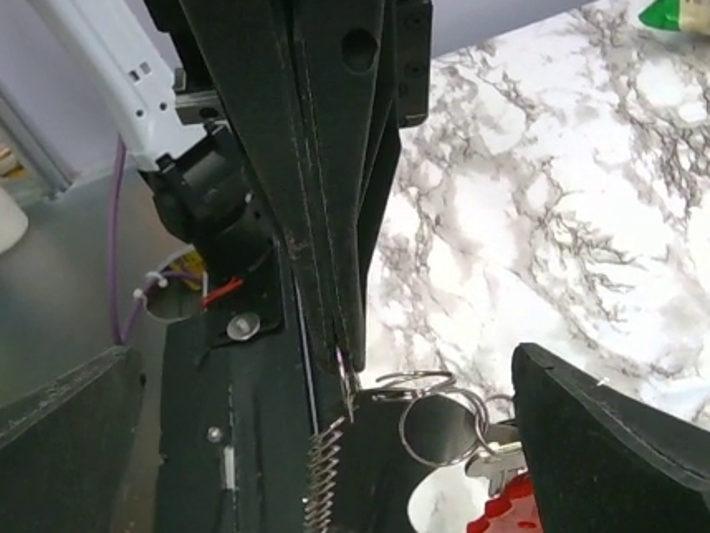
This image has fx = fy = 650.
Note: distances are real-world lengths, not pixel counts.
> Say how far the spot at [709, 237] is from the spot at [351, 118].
43.4 centimeters
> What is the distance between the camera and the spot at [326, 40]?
14.2 centimeters
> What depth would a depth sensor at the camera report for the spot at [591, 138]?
60.6 centimeters
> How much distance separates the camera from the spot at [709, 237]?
49.0 centimeters
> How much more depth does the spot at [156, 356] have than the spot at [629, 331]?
12.1 centimeters
